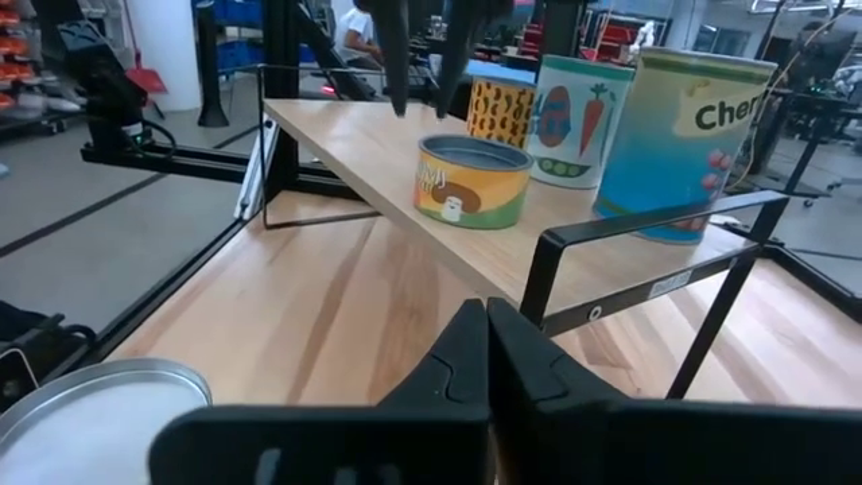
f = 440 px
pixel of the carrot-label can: 579,121
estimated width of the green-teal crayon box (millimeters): No green-teal crayon box visible
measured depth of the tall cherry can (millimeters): 223
